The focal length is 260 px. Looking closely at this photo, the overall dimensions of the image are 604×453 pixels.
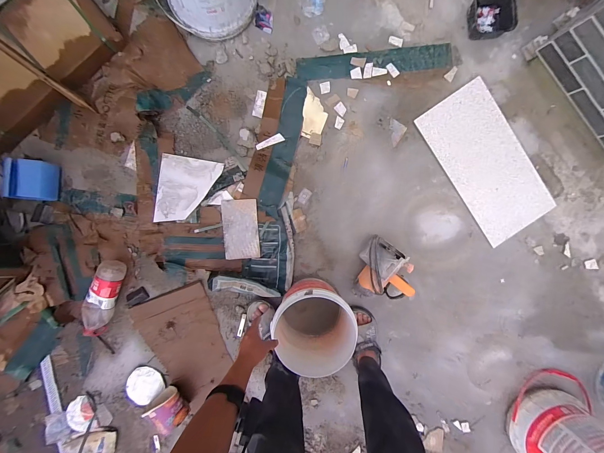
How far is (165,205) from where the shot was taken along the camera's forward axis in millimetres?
1010

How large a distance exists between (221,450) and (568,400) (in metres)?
1.358

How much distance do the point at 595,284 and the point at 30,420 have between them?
2.300m

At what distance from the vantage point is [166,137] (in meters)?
1.015

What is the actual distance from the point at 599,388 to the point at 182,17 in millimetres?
2157

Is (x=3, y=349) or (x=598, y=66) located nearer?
(x=598, y=66)

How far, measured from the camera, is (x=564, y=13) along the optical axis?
95.3cm

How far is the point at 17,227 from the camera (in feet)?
3.515

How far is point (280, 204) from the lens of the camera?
1.002 m

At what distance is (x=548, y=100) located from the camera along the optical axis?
1.012 metres

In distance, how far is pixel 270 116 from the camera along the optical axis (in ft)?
3.257

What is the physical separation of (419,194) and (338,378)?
2.696 ft

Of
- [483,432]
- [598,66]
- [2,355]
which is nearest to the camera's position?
[598,66]

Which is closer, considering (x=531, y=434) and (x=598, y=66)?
(x=598, y=66)

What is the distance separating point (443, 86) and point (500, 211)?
54.4cm

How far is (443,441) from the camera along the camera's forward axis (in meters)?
1.099

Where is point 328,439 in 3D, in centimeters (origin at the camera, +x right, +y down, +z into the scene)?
(10.9, 88.0, 108.6)

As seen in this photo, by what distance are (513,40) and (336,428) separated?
5.574 ft

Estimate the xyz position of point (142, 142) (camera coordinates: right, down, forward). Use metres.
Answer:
(-0.620, -0.328, 1.023)

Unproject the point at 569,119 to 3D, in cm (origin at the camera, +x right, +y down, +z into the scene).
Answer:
(103.7, -41.7, 102.1)

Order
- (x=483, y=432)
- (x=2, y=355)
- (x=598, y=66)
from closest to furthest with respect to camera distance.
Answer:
(x=598, y=66) → (x=2, y=355) → (x=483, y=432)

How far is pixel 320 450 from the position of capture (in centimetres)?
108.5
